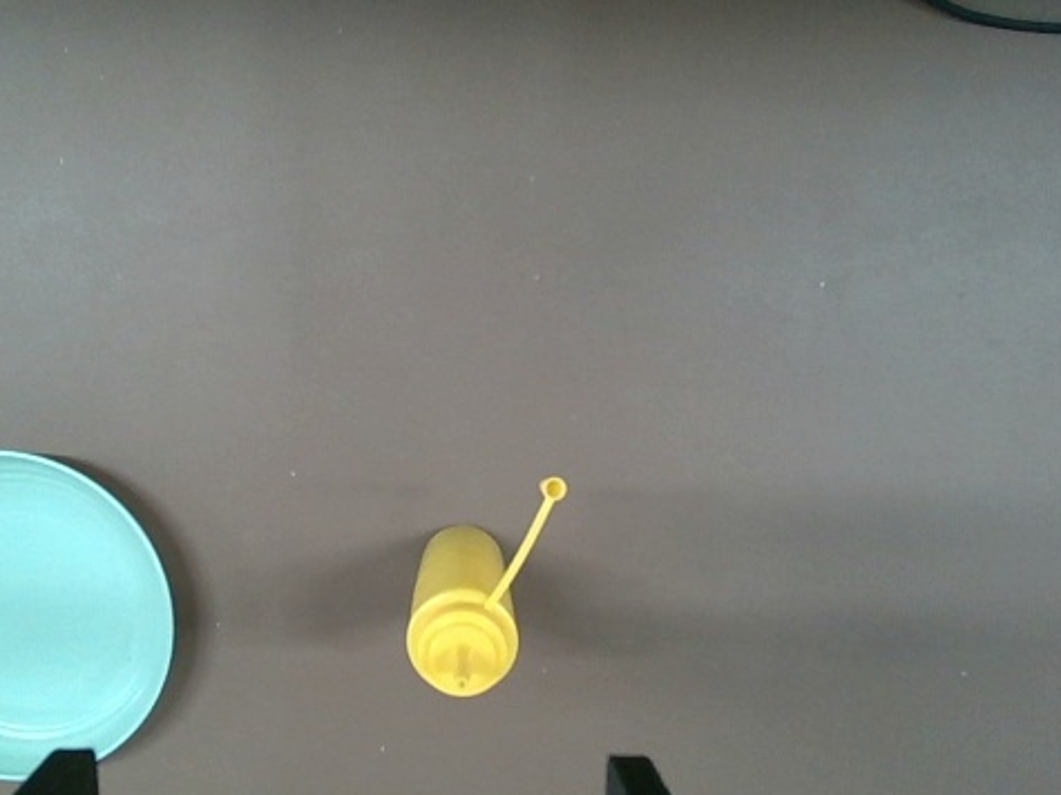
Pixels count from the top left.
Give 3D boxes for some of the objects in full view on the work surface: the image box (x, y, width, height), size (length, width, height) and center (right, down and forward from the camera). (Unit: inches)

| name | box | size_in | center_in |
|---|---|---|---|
| yellow bottle | [407, 478, 160, 219] | [3.6, 1.8, 6.1] | [-0.6, 3.3, 16.8] |

